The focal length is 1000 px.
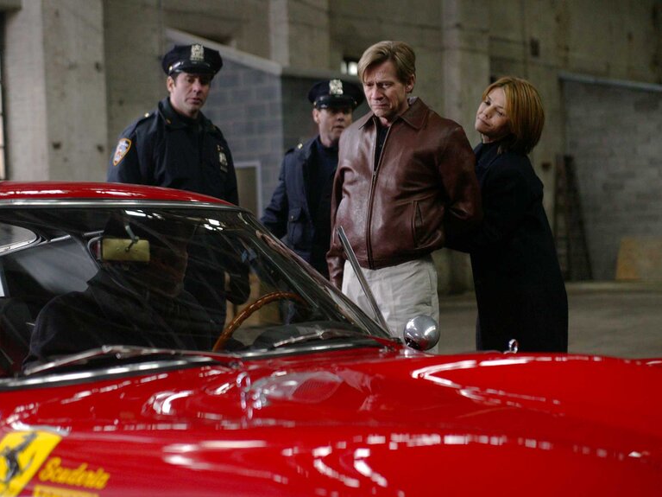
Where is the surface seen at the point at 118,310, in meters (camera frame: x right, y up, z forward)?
(-0.45, -0.13, 2.13)

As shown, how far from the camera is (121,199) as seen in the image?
2.39 metres

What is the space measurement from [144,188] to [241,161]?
8757 mm

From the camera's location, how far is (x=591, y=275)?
716 inches

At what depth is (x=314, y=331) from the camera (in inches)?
88.7

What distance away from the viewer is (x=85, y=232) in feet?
7.39

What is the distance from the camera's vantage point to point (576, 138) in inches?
713

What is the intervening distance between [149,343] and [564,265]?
53.4ft

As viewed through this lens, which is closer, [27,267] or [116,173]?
[27,267]

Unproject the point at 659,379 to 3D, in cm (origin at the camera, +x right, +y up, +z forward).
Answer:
(63, -25, 190)

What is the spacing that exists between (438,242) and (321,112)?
191 centimetres

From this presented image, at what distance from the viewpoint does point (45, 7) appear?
32.6 feet

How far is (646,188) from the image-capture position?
17.5 m

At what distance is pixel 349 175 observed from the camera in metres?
3.65

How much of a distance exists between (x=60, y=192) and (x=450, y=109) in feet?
44.1

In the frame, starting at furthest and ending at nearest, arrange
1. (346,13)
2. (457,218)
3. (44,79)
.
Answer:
(346,13), (44,79), (457,218)

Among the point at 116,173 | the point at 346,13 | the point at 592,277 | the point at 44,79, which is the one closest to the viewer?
the point at 116,173

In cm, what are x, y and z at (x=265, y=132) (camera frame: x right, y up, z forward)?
(-71, 126, 1091)

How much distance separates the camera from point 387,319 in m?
3.55

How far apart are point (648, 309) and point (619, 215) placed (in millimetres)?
6617

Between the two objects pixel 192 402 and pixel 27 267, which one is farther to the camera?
pixel 27 267

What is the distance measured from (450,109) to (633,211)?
444 cm

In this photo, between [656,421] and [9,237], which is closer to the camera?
[656,421]
